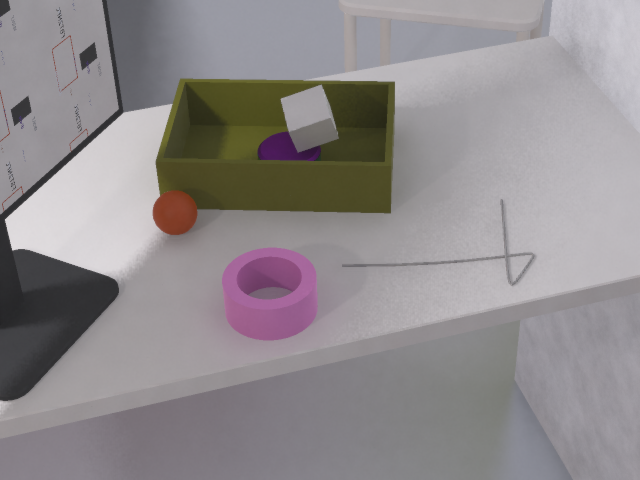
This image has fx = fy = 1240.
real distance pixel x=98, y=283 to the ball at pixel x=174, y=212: 0.4 ft
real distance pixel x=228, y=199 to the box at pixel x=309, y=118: 0.5 ft
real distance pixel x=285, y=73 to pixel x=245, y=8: 1.3 ft
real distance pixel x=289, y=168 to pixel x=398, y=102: 1.0 ft
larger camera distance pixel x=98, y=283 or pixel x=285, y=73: pixel x=285, y=73
